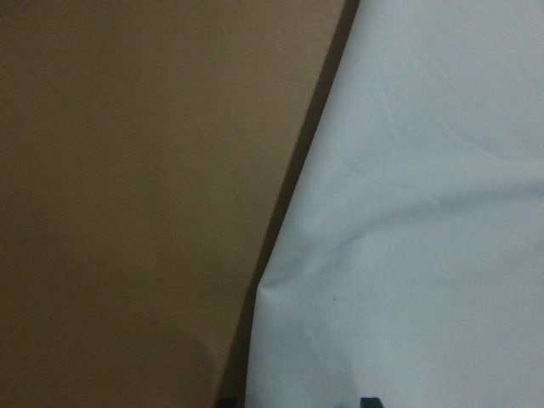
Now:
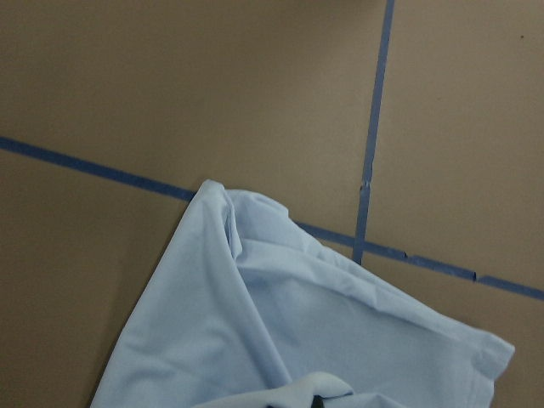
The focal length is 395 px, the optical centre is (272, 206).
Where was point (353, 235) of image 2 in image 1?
out of view
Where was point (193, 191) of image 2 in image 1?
out of view
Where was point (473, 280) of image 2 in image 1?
out of view
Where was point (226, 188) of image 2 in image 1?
out of view
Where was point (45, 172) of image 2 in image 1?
out of view
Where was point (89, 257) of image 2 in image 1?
out of view
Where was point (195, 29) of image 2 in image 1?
out of view
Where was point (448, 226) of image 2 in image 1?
out of view
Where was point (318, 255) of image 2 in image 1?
out of view
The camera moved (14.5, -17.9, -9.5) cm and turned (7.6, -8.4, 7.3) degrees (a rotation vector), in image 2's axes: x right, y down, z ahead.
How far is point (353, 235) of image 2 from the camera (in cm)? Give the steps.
Same point in image 1: out of view, so can't triangulate
Estimated depth ≈ 37.2 cm
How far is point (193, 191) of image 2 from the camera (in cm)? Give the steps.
Same point in image 1: out of view, so can't triangulate
Estimated depth ≈ 34.6 cm
